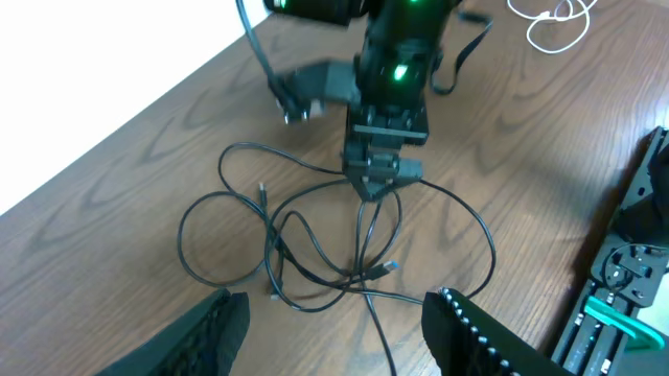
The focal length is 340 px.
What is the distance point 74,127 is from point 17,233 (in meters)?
0.185

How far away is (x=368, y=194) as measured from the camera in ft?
1.072

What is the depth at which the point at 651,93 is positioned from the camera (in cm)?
58.0

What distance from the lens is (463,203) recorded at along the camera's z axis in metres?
0.500

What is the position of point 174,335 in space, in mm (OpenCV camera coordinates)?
(-33, 30, 68)

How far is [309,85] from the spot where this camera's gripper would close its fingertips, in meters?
0.236

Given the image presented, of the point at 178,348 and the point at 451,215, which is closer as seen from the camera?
the point at 178,348

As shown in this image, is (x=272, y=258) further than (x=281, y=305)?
Yes

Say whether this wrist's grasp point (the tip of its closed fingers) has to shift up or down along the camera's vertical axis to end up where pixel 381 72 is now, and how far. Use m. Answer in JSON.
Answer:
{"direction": "up", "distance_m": 0.121}

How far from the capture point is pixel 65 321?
1.487 ft

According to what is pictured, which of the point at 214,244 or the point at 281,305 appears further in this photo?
the point at 214,244

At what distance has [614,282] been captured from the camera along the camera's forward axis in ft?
1.337

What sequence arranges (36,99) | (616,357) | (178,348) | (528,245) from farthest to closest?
(36,99) → (528,245) → (616,357) → (178,348)

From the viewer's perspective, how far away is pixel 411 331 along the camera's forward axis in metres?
0.421

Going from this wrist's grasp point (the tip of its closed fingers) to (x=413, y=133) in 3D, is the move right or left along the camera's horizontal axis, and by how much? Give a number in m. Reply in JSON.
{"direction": "right", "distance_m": 0.063}

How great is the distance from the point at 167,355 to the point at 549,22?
861mm

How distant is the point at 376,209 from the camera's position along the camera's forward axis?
50.1cm

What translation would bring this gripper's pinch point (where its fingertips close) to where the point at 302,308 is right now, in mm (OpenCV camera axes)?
(-44, 122, 344)

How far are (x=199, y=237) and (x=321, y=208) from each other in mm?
186

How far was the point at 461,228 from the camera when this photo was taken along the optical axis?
48.3cm

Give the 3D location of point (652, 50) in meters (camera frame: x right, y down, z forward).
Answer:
(0.589, -0.257, 0.628)

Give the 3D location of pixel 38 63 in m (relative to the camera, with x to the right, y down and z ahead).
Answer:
(-0.424, -0.178, 0.477)

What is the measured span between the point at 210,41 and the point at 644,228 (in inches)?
29.88

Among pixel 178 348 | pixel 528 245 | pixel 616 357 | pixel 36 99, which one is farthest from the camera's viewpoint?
pixel 36 99

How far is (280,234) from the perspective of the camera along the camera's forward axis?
0.495 metres

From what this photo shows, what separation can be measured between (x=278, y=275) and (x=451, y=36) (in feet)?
1.875

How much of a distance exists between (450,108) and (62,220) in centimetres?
66.2
